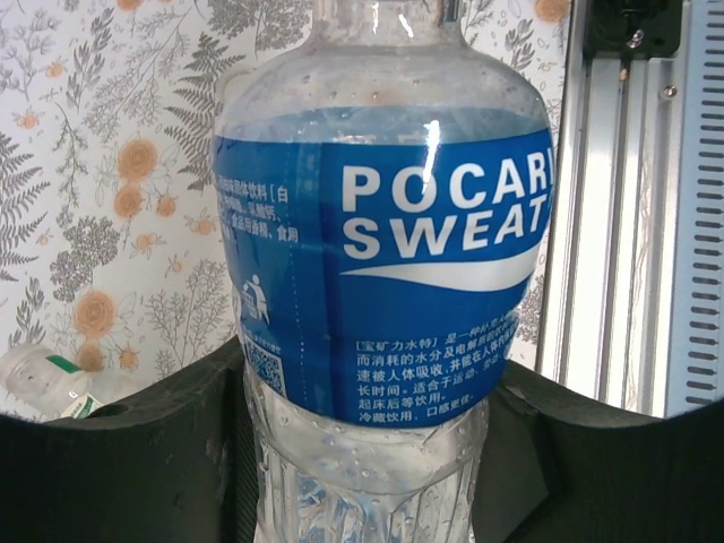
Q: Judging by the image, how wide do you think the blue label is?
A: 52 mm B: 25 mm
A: A
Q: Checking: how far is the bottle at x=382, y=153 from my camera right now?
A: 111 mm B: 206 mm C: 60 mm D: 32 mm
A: C
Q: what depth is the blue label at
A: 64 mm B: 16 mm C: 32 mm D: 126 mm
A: A
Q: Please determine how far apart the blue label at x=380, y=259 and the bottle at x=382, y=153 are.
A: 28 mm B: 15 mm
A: B
